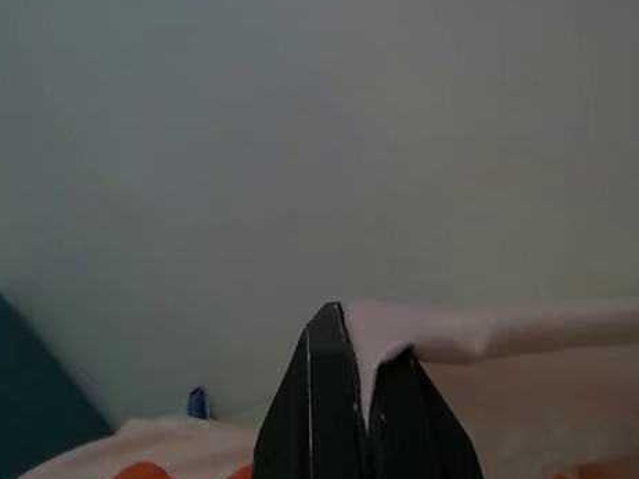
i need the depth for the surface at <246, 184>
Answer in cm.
Roughly 88.4 cm.

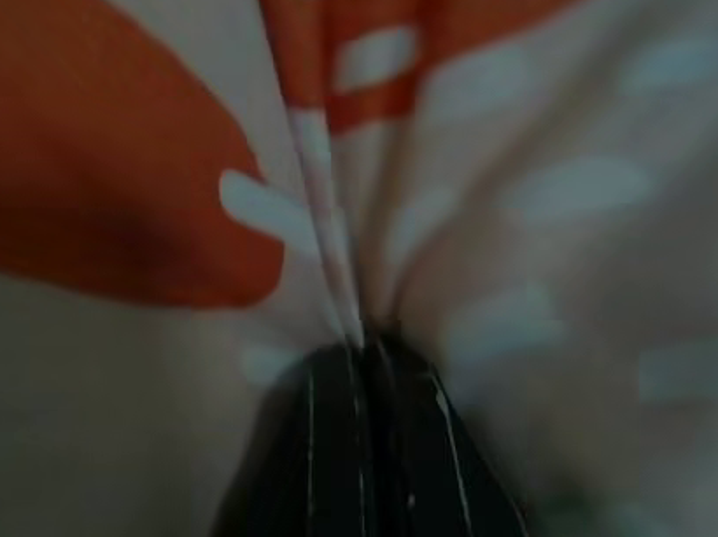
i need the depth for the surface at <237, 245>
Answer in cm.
Roughly 9.0 cm.

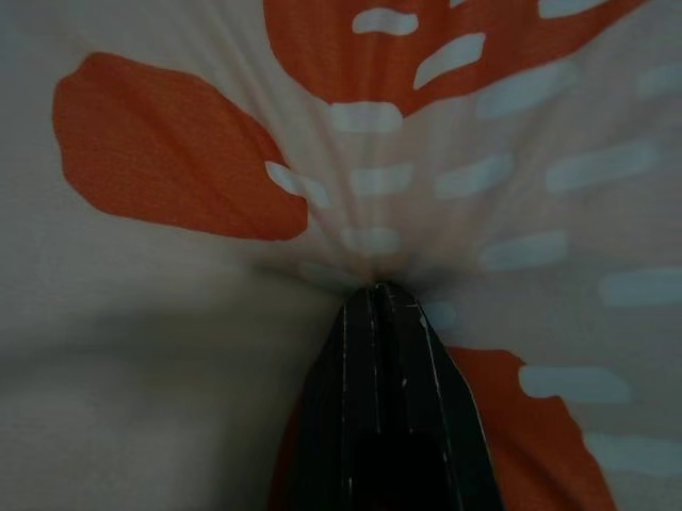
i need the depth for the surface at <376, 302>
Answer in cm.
Roughly 8.6 cm.

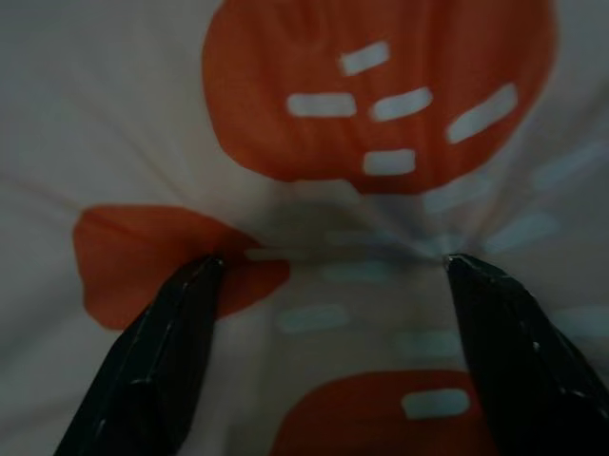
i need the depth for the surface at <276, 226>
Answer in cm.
Roughly 10.4 cm.

